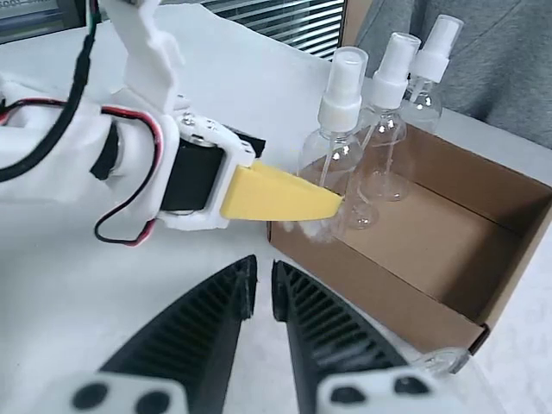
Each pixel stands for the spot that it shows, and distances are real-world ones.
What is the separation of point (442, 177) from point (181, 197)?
0.27 meters

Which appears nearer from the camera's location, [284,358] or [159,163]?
[159,163]

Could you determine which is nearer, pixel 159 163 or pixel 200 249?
pixel 159 163

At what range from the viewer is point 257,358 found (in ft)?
0.78

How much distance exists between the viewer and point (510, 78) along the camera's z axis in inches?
16.55

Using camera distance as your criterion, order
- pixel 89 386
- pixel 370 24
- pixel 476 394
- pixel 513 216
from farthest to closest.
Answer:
1. pixel 370 24
2. pixel 513 216
3. pixel 476 394
4. pixel 89 386

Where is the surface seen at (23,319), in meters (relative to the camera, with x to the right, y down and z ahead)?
(-0.163, 0.070, 0.243)

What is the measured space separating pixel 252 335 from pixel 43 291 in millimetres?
142

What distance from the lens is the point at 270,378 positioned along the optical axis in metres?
0.23

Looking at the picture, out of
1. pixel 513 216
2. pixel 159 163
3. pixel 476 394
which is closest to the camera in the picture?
pixel 159 163

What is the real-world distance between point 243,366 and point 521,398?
0.17m

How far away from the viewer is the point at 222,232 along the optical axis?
1.016 ft

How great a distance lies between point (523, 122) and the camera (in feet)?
1.47

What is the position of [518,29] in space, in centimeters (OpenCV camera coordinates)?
(23.1, -17.4, 38.1)

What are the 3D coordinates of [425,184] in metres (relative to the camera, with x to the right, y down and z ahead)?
(0.138, -0.023, 0.380)

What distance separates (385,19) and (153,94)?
1.427ft

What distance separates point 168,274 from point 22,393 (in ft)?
0.34

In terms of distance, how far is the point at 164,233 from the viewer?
0.30 m

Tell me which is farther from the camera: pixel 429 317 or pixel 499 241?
pixel 499 241

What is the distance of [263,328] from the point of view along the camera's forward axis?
0.25 m

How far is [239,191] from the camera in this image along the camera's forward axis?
0.603ft

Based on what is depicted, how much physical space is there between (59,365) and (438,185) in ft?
1.10

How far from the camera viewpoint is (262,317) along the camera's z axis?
0.848 feet
